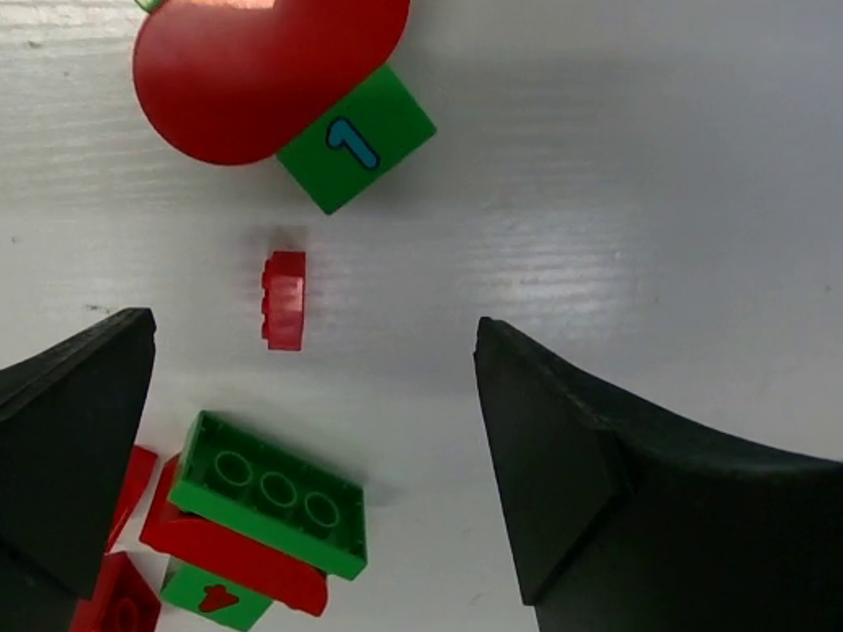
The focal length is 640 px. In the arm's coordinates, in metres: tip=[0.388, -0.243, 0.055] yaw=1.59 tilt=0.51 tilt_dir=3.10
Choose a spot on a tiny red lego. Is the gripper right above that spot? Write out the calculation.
Tiny red lego: pixel (120, 614)
Going straight down, the gripper lands at: (311, 282)
Gap right in the image ≈ -0.069 m
Gap up in the image ≈ -0.130 m
Image right, in the arm's axes = (cos(yaw), sin(yaw)) = (cos(1.59), sin(1.59)) = (-0.019, 1.000)
Image up, in the arm's axes = (-sin(yaw), cos(yaw)) = (-1.000, -0.019)
Move = gap right * image right + gap up * image up = -0.069 * (-0.019, 1.000) + (-0.130) * (-1.000, -0.019) = (0.131, -0.067) m
Goal = tip + move = (0.388, -0.243) + (0.131, -0.067) = (0.519, -0.310) m
Distance to move = sqrt(0.131^2 + (-0.067)^2) = 0.147 m
Lined up (within 0.02 m)? 0.147 >= 0.02, so no
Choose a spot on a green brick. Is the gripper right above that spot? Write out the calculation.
Green brick: pixel (240, 480)
Going straight down, the gripper lands at: (311, 282)
Gap right in the image ≈ -0.022 m
Gap up in the image ≈ -0.067 m
Image right, in the arm's axes = (cos(yaw), sin(yaw)) = (cos(1.59), sin(1.59)) = (-0.019, 1.000)
Image up, in the arm's axes = (-sin(yaw), cos(yaw)) = (-1.000, -0.019)
Move = gap right * image right + gap up * image up = -0.022 * (-0.019, 1.000) + (-0.067) * (-1.000, -0.019) = (0.067, -0.021) m
Goal = tip + move = (0.388, -0.243) + (0.067, -0.021) = (0.455, -0.264) m
Distance to move = sqrt(0.067^2 + (-0.021)^2) = 0.070 m
Lined up (within 0.02 m)? 0.070 >= 0.02, so no
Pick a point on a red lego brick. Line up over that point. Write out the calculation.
Red lego brick: pixel (196, 541)
Going straight down, the gripper lands at: (311, 282)
Gap right in the image ≈ -0.034 m
Gap up in the image ≈ -0.076 m
Image right, in the arm's axes = (cos(yaw), sin(yaw)) = (cos(1.59), sin(1.59)) = (-0.019, 1.000)
Image up, in the arm's axes = (-sin(yaw), cos(yaw)) = (-1.000, -0.019)
Move = gap right * image right + gap up * image up = -0.034 * (-0.019, 1.000) + (-0.076) * (-1.000, -0.019) = (0.077, -0.033) m
Goal = tip + move = (0.388, -0.243) + (0.077, -0.033) = (0.465, -0.276) m
Distance to move = sqrt(0.077^2 + (-0.033)^2) = 0.084 m
Lined up before moving (within 0.02 m)? 0.084 >= 0.02, so no
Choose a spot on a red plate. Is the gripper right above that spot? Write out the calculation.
Red plate: pixel (294, 10)
Going straight down, the gripper lands at: (311, 282)
Gap right in the image ≈ -0.003 m
Gap up in the image ≈ 0.069 m
Image right, in the arm's axes = (cos(yaw), sin(yaw)) = (cos(1.59), sin(1.59)) = (-0.019, 1.000)
Image up, in the arm's axes = (-sin(yaw), cos(yaw)) = (-1.000, -0.019)
Move = gap right * image right + gap up * image up = -0.003 * (-0.019, 1.000) + 0.069 * (-1.000, -0.019) = (-0.069, -0.004) m
Goal = tip + move = (0.388, -0.243) + (-0.069, -0.004) = (0.319, -0.247) m
Distance to move = sqrt((-0.069)^2 + (-0.004)^2) = 0.069 m
Lined up (within 0.02 m)? 0.069 >= 0.02, so no
